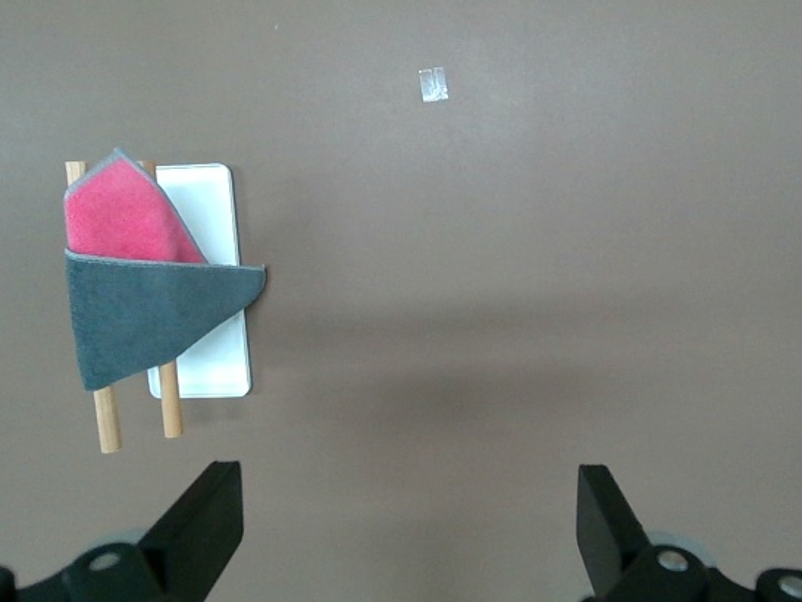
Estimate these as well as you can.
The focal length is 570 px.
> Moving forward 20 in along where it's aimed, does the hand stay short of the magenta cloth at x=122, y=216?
no
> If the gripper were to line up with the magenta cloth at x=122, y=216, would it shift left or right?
left
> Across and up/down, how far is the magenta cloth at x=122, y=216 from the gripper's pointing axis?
left 9.8 in / up 2.8 in
